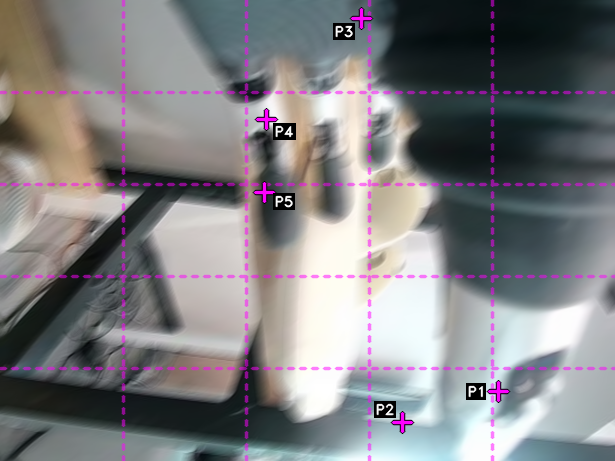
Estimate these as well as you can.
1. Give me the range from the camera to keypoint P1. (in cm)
Estimated at 6.5 centimetres.
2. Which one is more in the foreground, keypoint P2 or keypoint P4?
The closer one is keypoint P4.
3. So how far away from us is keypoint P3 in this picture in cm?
4.9 centimetres.
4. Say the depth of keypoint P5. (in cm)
11.7 centimetres.
